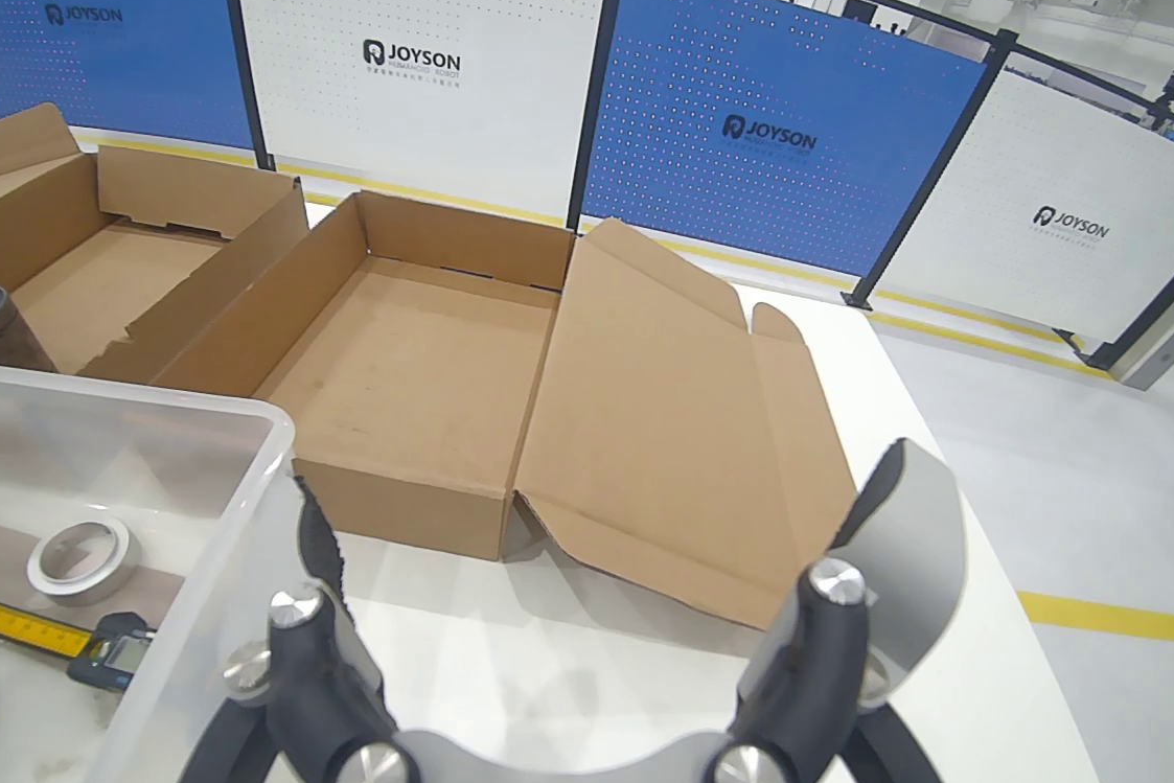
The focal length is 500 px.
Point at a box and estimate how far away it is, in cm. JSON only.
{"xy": [455, 364], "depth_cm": 41.6}
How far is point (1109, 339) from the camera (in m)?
2.39
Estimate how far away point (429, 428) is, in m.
0.37
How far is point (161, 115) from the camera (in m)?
2.14
